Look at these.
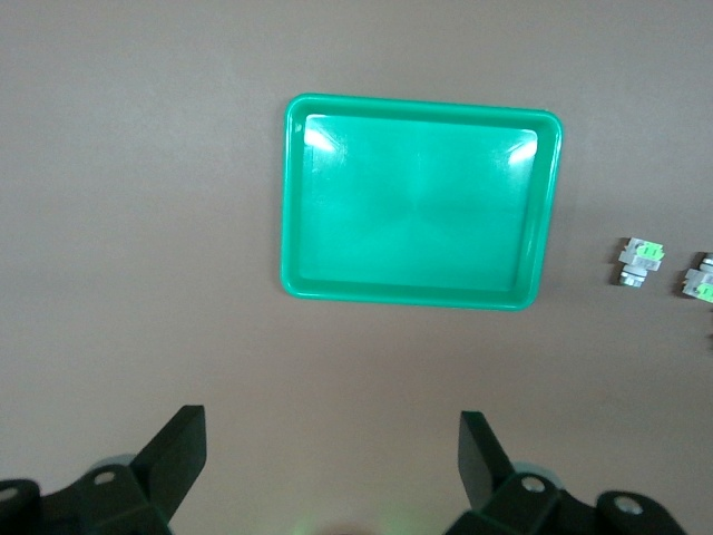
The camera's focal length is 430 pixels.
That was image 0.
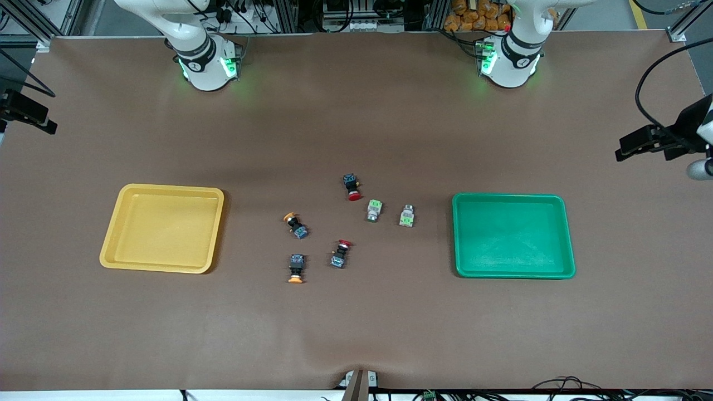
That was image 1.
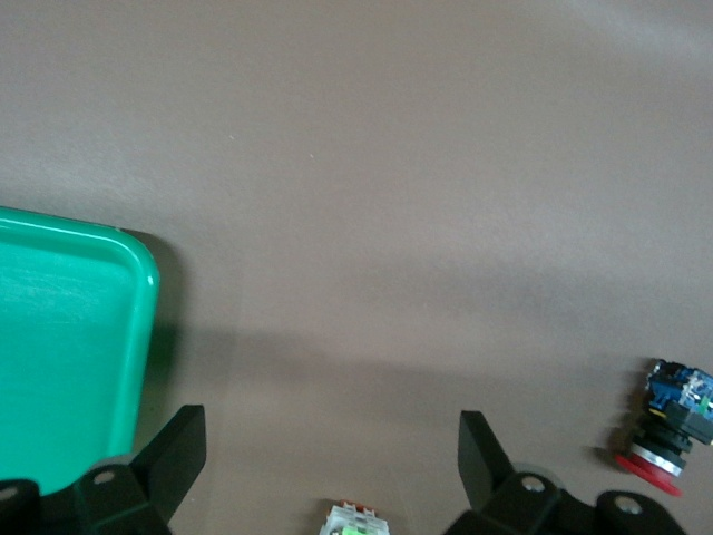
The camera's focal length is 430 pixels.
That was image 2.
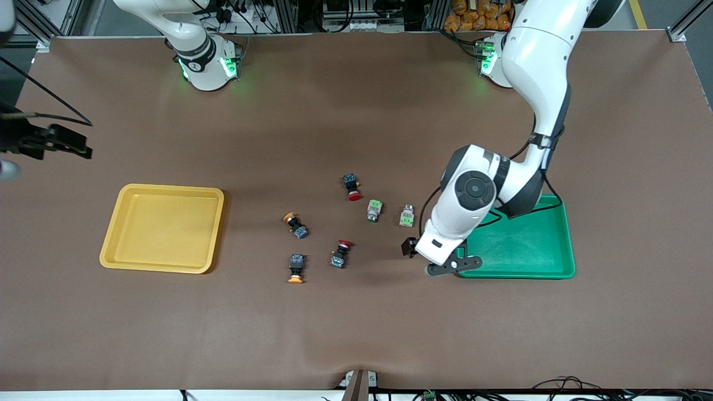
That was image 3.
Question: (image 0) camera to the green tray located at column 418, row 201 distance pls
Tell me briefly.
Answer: I'd estimate 55.9cm.

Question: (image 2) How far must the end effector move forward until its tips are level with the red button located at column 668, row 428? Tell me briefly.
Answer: Around 10.1cm to go.

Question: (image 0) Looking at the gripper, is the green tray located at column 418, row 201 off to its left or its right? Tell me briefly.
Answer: Right, that's it.

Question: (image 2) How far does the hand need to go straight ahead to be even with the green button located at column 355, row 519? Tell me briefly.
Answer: 9.1cm or so.

